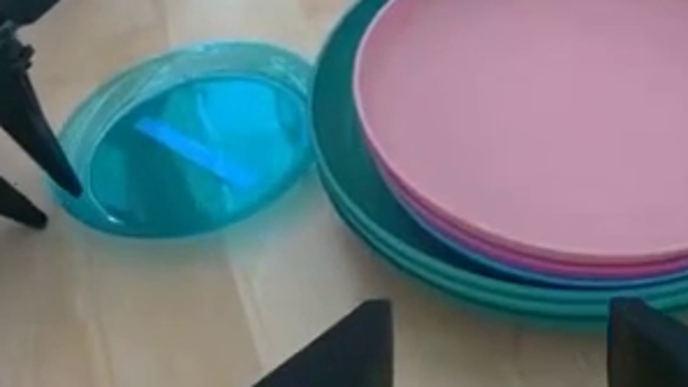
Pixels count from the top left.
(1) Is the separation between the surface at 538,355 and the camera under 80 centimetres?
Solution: Yes.
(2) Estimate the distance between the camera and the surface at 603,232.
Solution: I'd estimate 28.1 centimetres.
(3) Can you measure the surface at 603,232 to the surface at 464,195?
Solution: Best guess: 5.7 centimetres.
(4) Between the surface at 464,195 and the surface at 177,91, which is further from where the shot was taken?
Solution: The surface at 177,91 is further.
